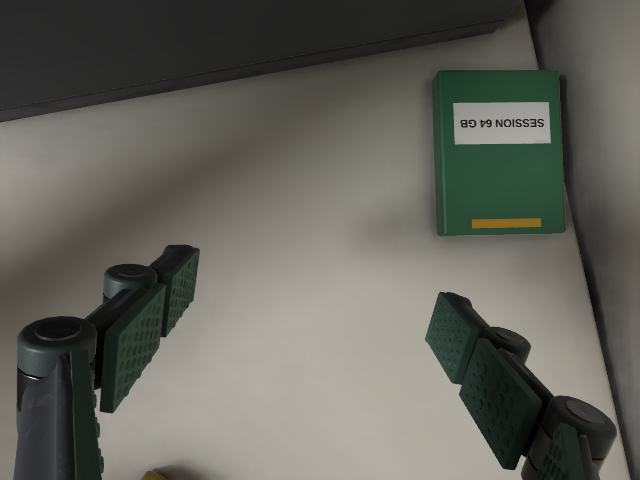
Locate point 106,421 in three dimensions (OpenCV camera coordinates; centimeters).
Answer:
(-15.2, 13.0, 29.5)

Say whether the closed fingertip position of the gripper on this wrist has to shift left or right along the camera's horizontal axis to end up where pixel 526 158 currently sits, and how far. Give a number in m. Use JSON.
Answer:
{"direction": "right", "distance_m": 0.149}

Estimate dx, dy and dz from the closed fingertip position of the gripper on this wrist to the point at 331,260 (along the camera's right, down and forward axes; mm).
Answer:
(9, -13, 138)

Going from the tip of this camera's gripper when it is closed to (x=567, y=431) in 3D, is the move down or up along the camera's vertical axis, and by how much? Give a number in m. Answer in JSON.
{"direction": "down", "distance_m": 0.019}

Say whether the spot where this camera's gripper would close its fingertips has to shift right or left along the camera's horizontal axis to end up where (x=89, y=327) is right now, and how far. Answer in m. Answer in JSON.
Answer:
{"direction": "left", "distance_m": 0.055}

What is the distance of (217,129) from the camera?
0.307m

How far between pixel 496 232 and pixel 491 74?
11.4 cm

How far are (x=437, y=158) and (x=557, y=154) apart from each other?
0.280ft

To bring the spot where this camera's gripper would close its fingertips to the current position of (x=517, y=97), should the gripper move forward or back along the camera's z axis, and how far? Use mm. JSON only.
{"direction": "forward", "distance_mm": 130}

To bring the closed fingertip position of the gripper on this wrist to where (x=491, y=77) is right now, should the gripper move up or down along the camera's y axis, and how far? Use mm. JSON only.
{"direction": "up", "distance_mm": 145}

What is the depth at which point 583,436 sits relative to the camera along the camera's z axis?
0.101 m

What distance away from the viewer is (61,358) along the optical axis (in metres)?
0.090

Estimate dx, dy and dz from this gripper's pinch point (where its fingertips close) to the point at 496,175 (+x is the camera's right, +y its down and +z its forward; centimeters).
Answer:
(12.7, -7.4, 12.7)

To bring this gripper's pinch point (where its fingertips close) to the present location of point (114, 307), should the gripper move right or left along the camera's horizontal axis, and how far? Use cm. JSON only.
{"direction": "left", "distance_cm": 5.6}

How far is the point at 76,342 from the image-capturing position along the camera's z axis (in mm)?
94

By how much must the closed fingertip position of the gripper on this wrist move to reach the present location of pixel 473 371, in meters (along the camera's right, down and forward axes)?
(0.054, 0.018, -0.025)

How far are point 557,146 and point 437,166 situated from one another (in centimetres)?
8.6

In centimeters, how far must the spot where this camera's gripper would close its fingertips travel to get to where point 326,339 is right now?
14.3

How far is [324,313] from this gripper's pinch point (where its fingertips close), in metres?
0.139

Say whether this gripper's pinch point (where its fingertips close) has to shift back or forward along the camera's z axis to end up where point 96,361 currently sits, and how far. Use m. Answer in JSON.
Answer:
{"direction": "back", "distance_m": 0.057}
